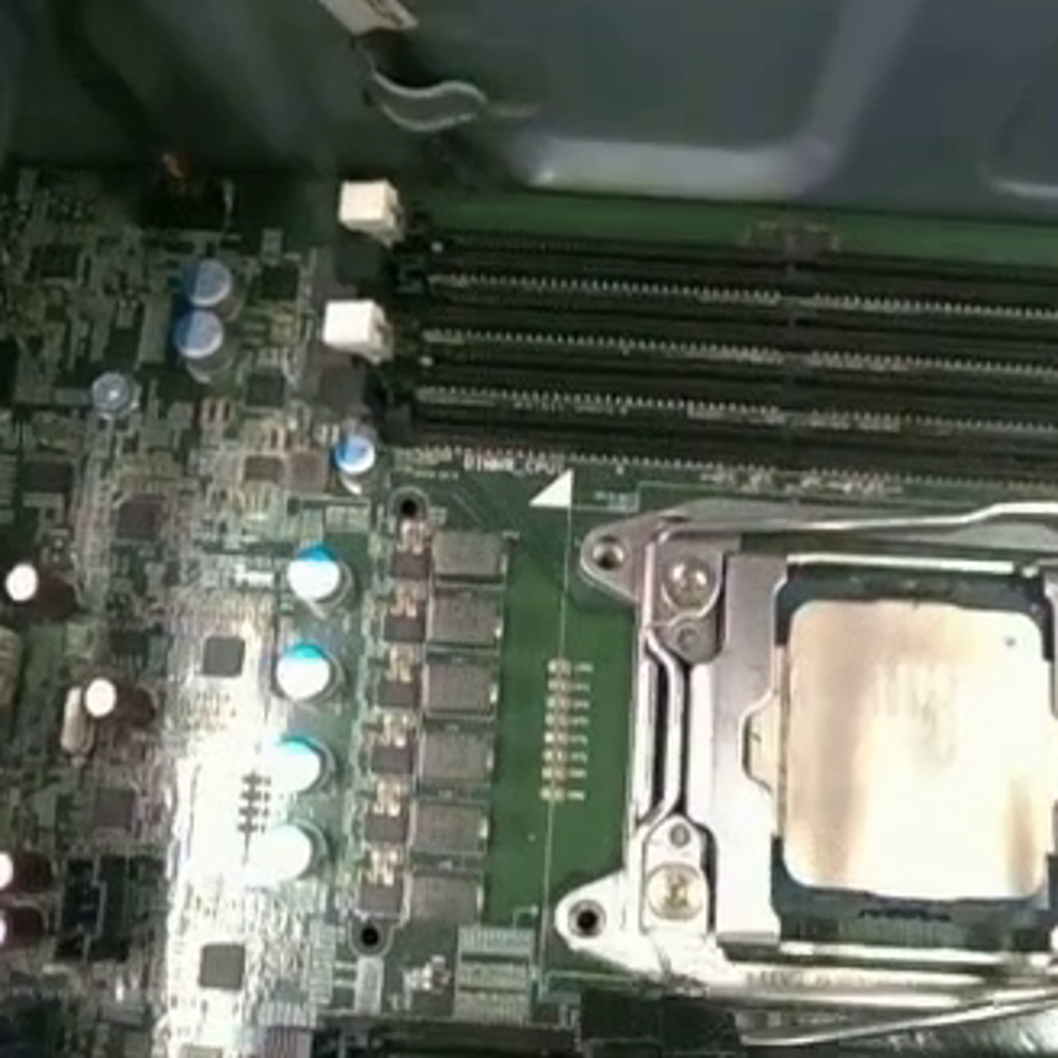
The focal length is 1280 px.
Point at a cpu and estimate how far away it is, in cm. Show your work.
Position in the image: (924, 746)
Edge pixels: (922, 601), (922, 898)
Apparent size = 898 - 601 = 297 px
True size ≈ 4.4 cm
Distance = focal length × true size / apparent size = 1280 × 4.4 / 297 = 19.0 cm
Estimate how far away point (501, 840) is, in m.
0.196
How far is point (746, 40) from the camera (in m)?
0.183
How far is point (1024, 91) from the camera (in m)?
0.188
